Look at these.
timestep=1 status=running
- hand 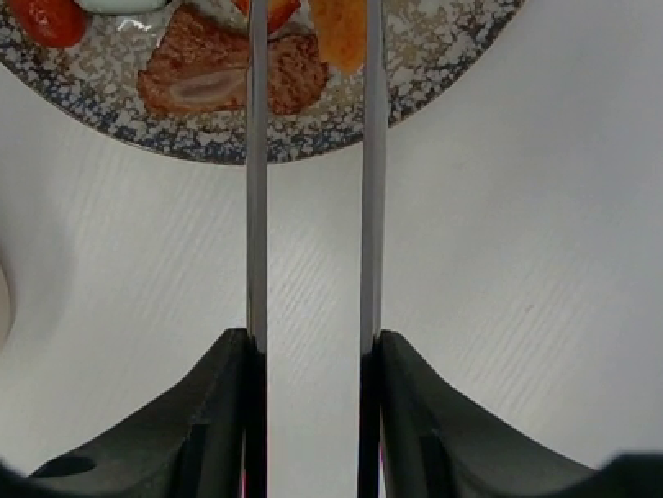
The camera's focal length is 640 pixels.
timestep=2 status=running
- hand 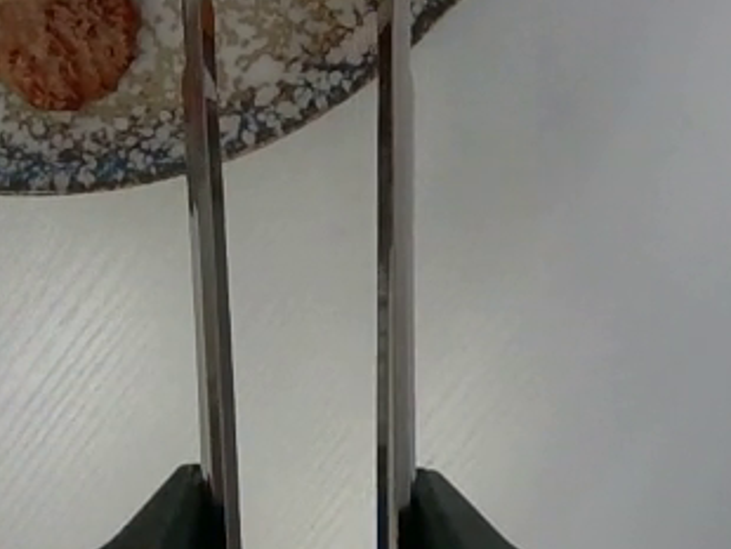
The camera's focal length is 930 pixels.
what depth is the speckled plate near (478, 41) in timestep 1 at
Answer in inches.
It's about 10.3 in away.

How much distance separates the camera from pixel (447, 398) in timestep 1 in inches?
4.0 in or so.

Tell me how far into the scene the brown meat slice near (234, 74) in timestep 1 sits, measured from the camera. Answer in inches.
Estimated at 10.5 in.

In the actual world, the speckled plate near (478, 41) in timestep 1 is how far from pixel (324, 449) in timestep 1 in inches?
That's roughly 8.5 in.

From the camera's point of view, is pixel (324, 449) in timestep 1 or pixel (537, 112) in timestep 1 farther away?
My answer is pixel (324, 449) in timestep 1.

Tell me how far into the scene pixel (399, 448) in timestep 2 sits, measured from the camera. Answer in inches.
Depth: 11.0 in.

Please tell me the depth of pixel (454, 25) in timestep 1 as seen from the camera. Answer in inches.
The camera is 10.5 in from pixel (454, 25) in timestep 1.

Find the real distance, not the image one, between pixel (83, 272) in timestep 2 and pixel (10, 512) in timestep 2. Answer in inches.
The distance is about 3.1 in.

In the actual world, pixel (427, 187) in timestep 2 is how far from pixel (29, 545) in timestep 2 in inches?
6.3 in

